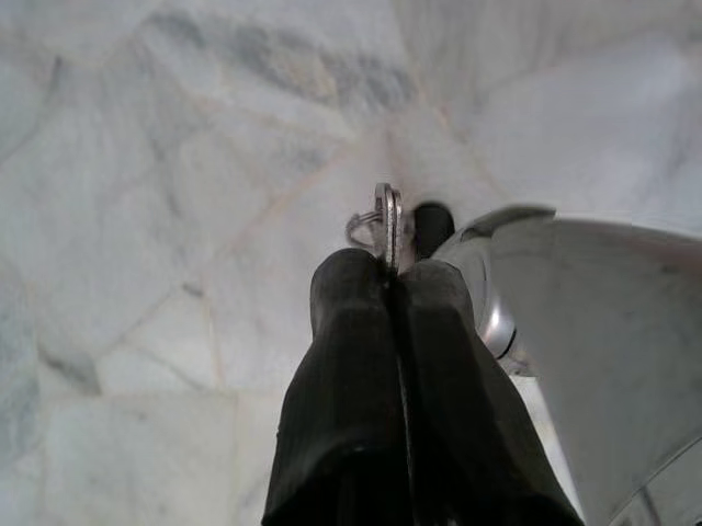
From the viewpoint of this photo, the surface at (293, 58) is 61.7 cm away.
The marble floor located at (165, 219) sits 65.5 cm from the camera.
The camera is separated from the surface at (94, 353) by 68.6 cm.
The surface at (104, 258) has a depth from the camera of 67.0 cm.
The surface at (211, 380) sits 67.5 cm from the camera.
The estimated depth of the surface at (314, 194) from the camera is 63.0 cm.
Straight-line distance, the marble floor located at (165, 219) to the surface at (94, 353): 23.9 cm.
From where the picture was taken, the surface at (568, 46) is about 58.8 cm away.
